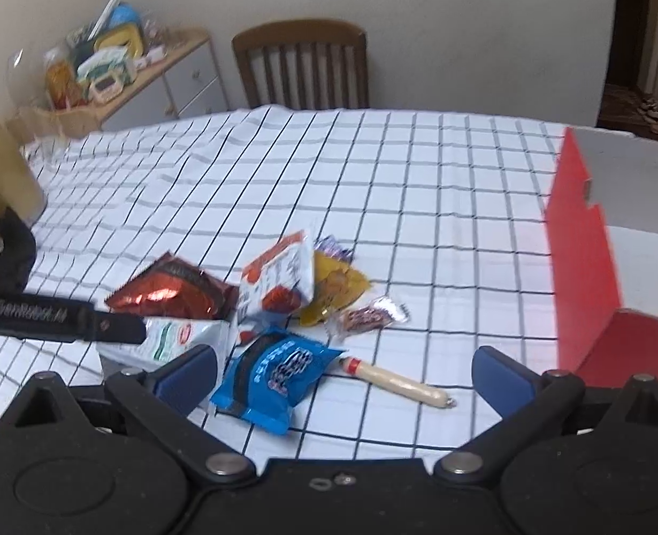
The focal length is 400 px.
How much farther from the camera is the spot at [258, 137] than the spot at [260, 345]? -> Roughly 28 cm.
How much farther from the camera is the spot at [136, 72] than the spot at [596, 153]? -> Roughly 55 cm.
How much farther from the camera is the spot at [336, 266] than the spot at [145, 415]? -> Roughly 24 cm.
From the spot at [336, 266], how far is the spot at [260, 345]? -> Roughly 9 cm.
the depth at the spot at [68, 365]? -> Roughly 31 cm.
